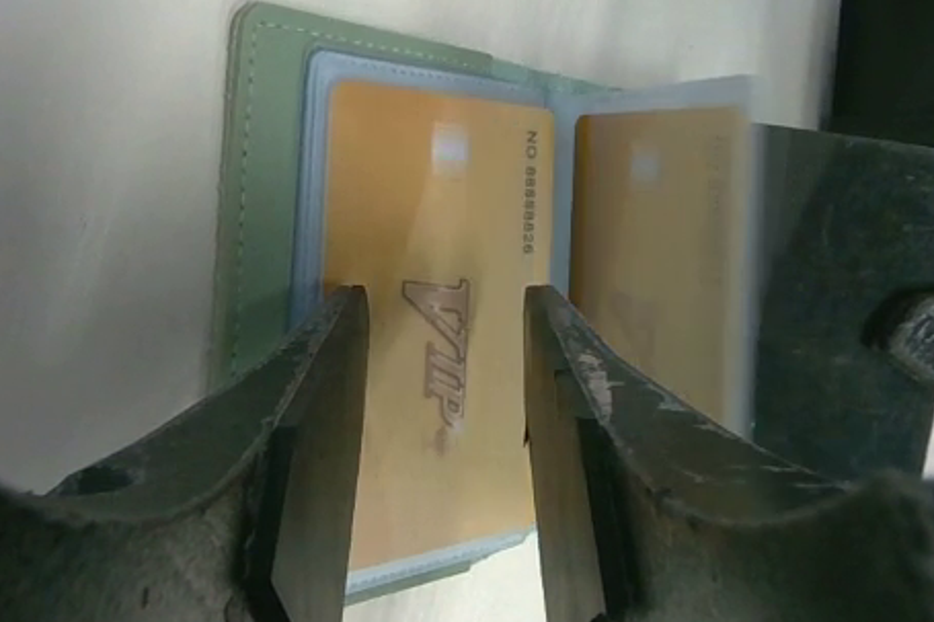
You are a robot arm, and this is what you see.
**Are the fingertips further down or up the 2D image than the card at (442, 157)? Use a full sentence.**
In the 2D image, the fingertips appear further down.

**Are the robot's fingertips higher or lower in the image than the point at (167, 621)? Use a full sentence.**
The robot's fingertips are higher in the image.

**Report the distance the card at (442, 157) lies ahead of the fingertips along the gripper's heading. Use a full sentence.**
For the fingertips to be even with the card at (442, 157), the arm must advance 32 millimeters.

